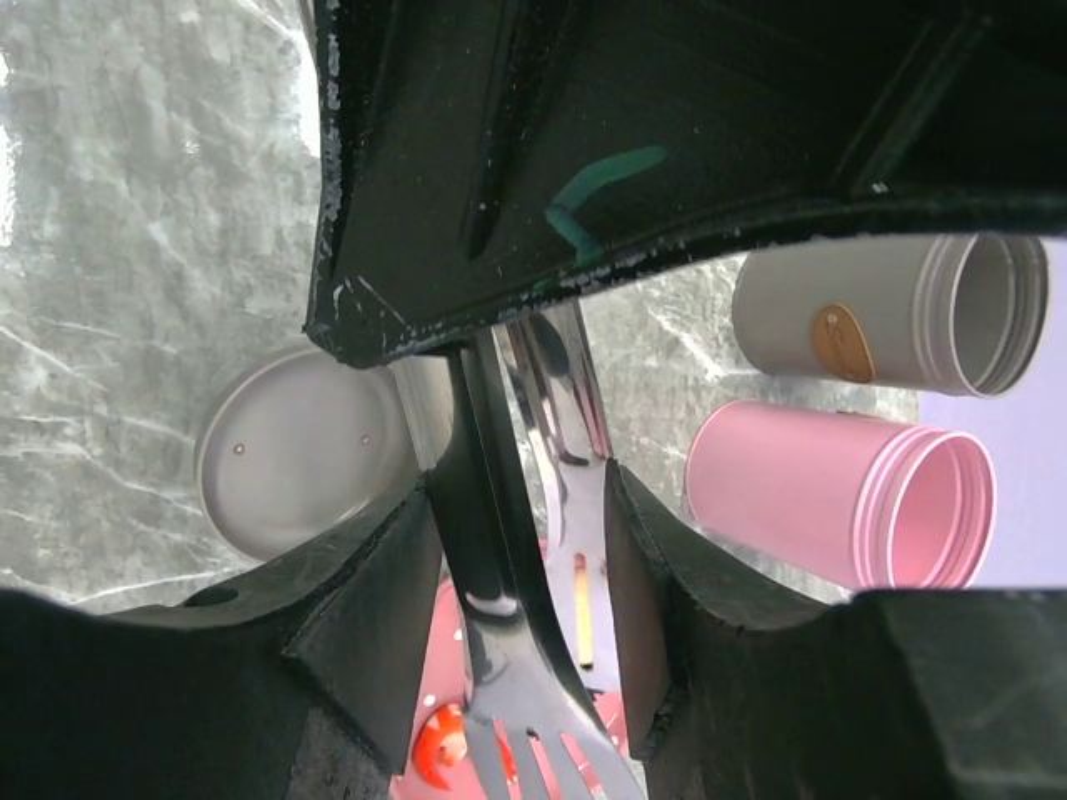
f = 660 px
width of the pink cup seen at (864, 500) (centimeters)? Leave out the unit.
9.9
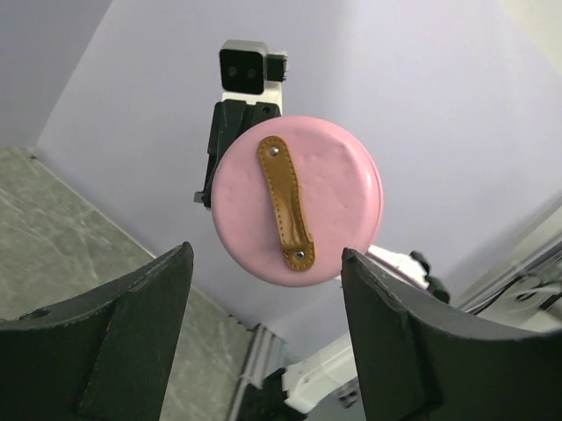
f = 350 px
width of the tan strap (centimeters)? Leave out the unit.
1.6
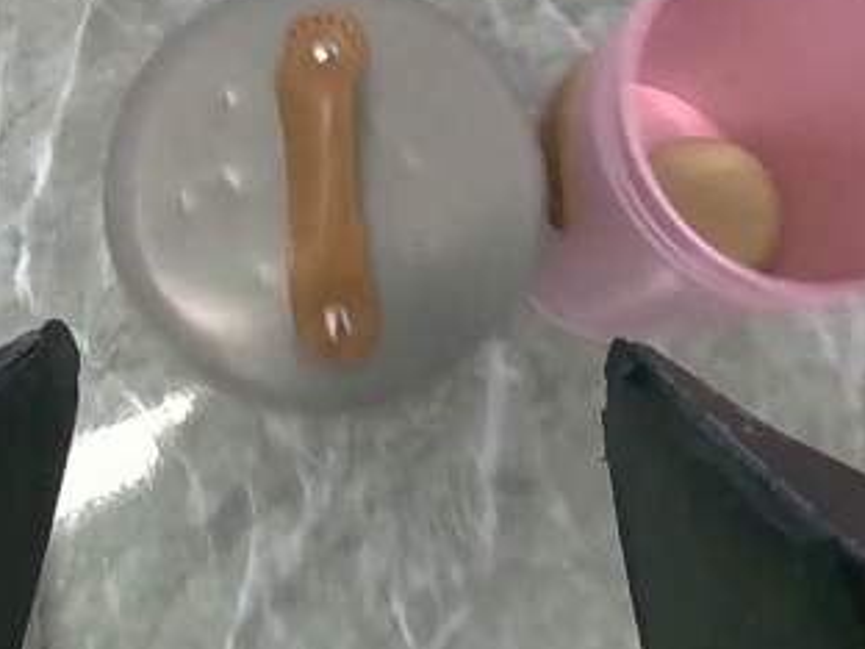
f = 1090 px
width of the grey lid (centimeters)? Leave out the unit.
10.6
